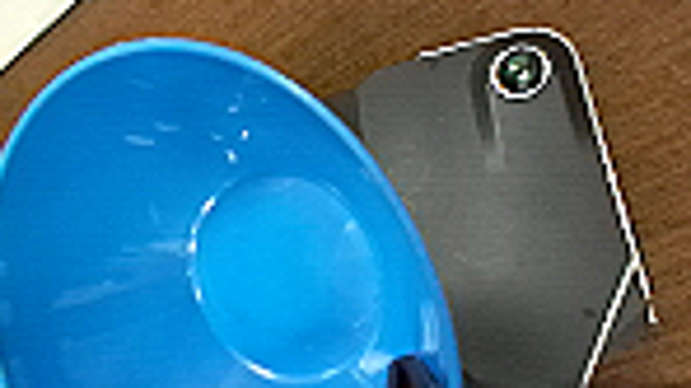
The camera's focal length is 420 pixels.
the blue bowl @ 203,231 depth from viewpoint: 20cm
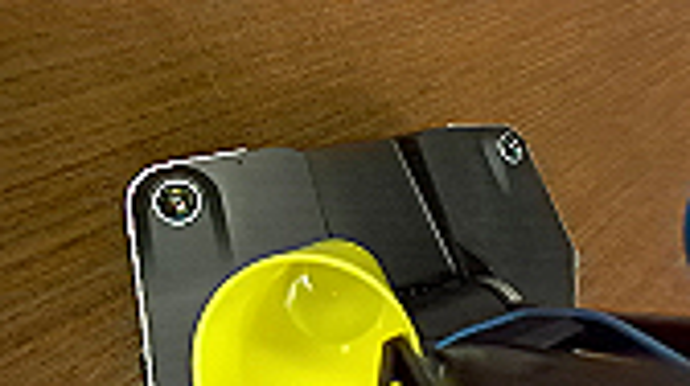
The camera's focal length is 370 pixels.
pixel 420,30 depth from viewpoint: 92cm
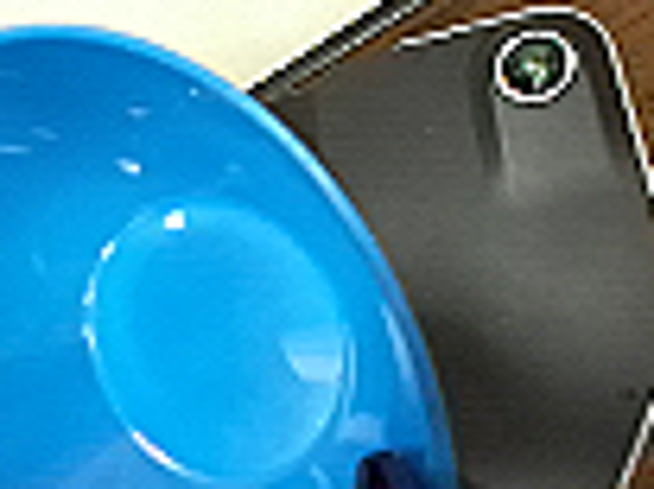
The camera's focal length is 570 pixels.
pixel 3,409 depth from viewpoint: 19cm
